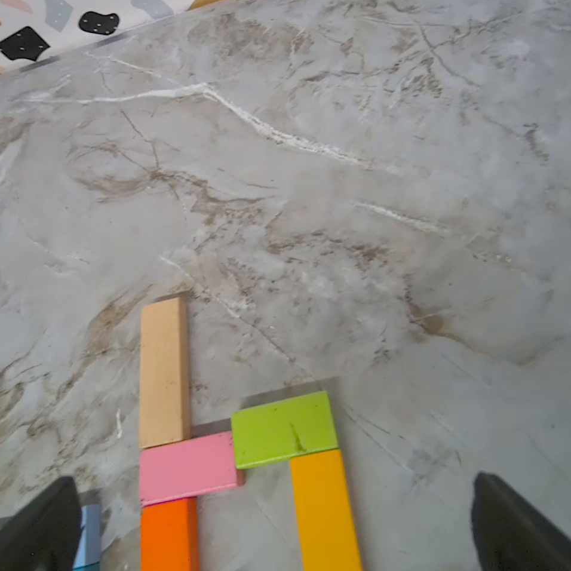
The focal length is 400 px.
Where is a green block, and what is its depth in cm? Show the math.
Pixel: (281, 430)
Opposite edges: (234, 442), (332, 419)
Span in the image = √((332 − 234)² + (442 − 419)²) = 101 px
Real span ≈ 5.9 cm
Depth = focal length × real span / span in the image = 400 × 5.9 / 101 = 23.4 cm
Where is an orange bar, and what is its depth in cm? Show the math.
Pixel: (169, 525)
Opposite edges: (140, 564), (199, 563)
Span in the image = √((199 − 140)² + (564 − 563)²) = 59 px
Real span ≈ 3.2 cm
Depth = focal length × real span / span in the image = 400 × 3.2 / 59 = 21.7 cm
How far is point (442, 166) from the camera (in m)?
0.299
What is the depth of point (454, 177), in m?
0.293
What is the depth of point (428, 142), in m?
0.310
